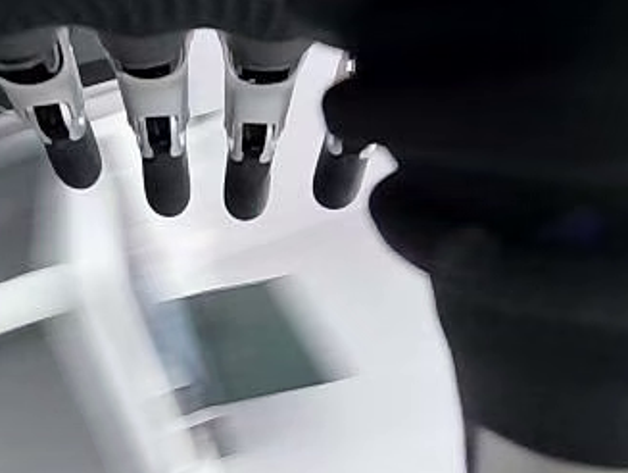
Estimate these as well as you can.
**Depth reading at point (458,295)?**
7.2 cm

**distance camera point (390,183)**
7.5 cm

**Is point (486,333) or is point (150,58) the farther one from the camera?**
point (150,58)

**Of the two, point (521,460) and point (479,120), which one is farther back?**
point (521,460)

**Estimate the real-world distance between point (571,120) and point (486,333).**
2.8 cm

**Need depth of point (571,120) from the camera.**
5.5 cm

